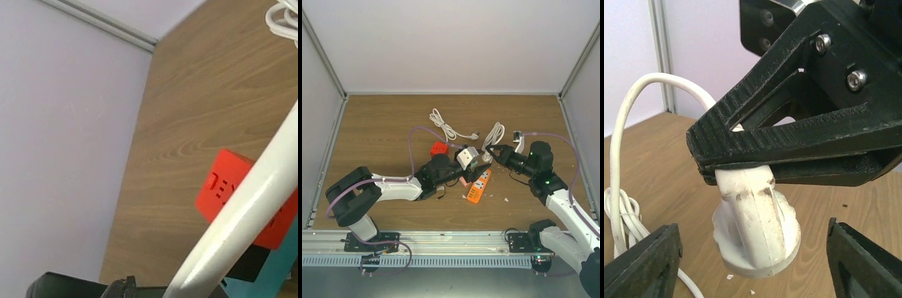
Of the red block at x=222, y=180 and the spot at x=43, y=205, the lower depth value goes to the red block at x=222, y=180.
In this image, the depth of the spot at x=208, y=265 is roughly 6.3 cm.
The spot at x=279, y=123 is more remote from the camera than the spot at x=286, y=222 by 10.7 cm.
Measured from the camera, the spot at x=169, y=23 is 85.4 cm away.
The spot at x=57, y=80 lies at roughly 83.9 cm from the camera.
